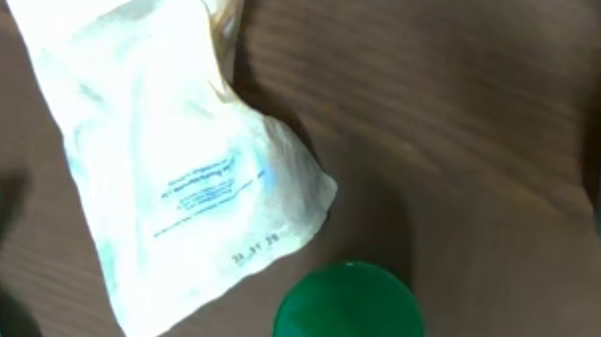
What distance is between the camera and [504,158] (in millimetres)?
379

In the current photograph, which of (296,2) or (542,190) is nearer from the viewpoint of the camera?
(542,190)

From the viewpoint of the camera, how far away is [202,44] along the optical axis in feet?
1.168

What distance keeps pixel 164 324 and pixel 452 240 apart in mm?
164

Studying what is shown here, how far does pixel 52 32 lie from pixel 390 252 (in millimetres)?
233

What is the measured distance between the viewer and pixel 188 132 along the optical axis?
354 mm

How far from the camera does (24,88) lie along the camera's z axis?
0.409m

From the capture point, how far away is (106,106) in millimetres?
390

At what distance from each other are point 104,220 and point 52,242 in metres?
0.031

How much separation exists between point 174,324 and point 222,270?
0.139ft

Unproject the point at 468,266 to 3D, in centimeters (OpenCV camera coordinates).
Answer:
(9.6, 5.6, 35.9)

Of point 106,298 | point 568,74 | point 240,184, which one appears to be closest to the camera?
point 240,184

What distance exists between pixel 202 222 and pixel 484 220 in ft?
0.517

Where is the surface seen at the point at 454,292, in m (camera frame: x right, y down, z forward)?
(0.087, 0.070, 0.354)

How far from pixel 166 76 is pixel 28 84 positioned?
9.7 centimetres

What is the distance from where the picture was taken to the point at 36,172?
39.1cm

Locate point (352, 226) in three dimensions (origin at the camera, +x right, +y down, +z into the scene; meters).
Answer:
(0.030, 0.033, 0.371)

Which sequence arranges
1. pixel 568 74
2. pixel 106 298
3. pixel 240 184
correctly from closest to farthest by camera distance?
pixel 240 184
pixel 106 298
pixel 568 74

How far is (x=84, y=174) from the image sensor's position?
0.385 metres

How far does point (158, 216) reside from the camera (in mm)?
349

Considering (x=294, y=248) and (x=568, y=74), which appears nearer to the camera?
(x=294, y=248)

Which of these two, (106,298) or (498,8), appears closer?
(106,298)

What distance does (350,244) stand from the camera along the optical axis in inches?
14.46
